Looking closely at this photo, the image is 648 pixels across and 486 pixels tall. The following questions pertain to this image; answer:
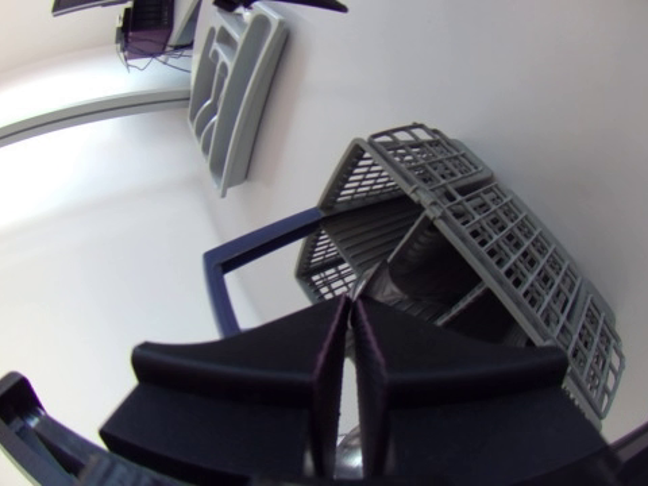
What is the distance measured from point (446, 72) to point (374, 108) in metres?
0.092

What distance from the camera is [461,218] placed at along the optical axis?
148mm

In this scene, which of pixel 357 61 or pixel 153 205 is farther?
pixel 153 205

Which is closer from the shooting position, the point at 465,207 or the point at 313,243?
the point at 465,207

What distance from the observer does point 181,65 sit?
118.1 cm

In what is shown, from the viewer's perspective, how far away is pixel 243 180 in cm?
59.0

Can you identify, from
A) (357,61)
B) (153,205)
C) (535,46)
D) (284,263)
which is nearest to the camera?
(535,46)

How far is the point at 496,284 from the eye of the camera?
0.404 feet

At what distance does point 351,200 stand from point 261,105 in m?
0.327

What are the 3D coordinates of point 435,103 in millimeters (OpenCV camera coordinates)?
(97, -123, 237)

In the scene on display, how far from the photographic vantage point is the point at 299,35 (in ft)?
1.155

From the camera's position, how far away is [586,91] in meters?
0.132

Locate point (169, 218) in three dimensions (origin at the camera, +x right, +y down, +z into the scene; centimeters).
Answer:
(-46.7, -6.7, 83.8)

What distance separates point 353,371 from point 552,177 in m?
0.413

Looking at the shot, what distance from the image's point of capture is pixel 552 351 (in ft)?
0.131

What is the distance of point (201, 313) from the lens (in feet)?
2.330

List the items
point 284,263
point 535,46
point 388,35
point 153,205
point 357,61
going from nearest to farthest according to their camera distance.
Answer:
point 535,46
point 388,35
point 357,61
point 284,263
point 153,205

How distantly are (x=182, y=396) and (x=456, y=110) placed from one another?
26.4cm

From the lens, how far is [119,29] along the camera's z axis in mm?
832

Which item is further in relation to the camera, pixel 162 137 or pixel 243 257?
pixel 162 137

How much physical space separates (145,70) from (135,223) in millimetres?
923

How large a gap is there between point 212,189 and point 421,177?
2.443 feet

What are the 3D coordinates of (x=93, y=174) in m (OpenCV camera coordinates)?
(-0.796, -0.211, 0.813)
